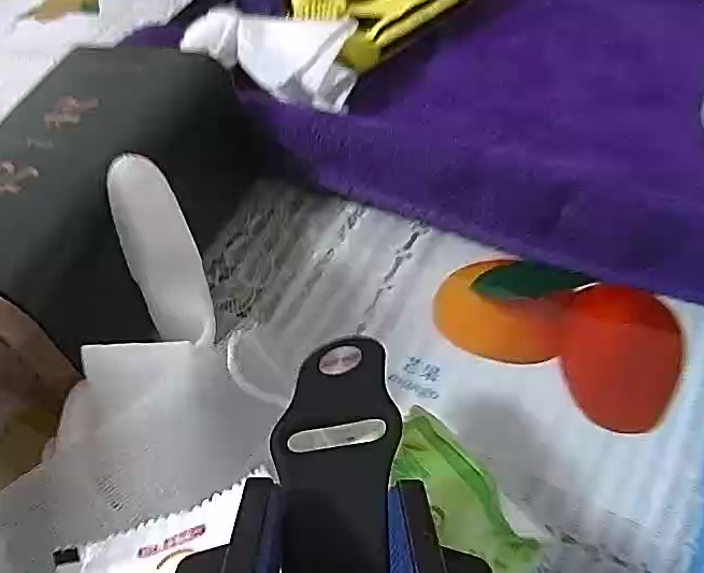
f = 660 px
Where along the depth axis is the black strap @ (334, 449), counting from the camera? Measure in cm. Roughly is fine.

13 cm

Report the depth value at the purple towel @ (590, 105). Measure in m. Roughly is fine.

0.26 m

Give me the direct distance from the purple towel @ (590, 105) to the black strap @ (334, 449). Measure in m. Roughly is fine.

0.20 m

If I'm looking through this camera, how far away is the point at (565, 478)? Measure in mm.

177 mm

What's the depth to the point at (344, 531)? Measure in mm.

114 mm

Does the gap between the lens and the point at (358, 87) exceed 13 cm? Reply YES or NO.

YES

